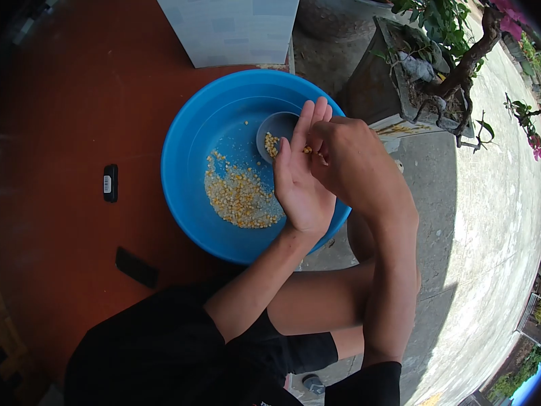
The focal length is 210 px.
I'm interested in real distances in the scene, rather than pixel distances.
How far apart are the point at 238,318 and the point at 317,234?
0.181 m

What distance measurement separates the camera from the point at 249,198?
1.624 feet

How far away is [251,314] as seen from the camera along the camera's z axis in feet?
0.973

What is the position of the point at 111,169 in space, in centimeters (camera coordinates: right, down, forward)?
(-45.8, -10.0, 46.6)

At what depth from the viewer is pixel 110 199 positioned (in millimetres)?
471

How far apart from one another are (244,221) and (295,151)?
0.270 meters

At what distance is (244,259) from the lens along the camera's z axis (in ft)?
1.199

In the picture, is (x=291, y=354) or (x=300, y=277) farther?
(x=291, y=354)

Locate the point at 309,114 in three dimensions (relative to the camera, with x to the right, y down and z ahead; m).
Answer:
(0.052, -0.118, 0.258)

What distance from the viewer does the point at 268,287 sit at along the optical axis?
288mm

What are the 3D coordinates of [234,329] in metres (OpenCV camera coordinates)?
(-0.059, 0.210, 0.297)

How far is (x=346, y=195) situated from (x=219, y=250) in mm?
256

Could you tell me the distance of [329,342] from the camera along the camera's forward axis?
1.375ft

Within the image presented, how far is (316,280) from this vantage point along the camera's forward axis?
314 millimetres

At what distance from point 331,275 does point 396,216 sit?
0.586ft

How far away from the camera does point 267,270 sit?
0.278 m

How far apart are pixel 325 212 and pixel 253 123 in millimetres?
328

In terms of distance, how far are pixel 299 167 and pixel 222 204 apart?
27.1 cm

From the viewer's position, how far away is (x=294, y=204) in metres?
0.240
